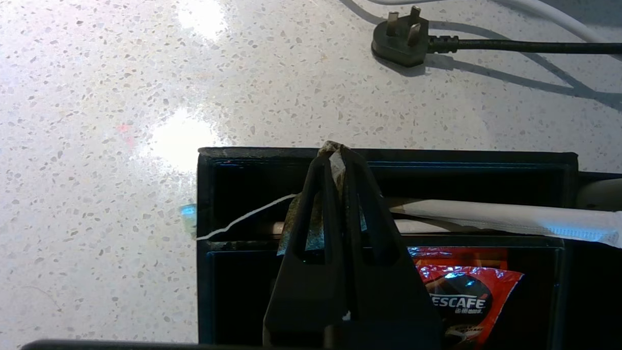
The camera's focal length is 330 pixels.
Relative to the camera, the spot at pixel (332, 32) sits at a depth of 0.240 metres.
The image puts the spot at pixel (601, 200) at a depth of 0.187 metres.
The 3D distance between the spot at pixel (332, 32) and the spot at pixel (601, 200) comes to 0.201 metres.
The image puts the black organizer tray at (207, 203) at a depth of 0.125 metres.
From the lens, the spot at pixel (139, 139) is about 0.213 metres away.
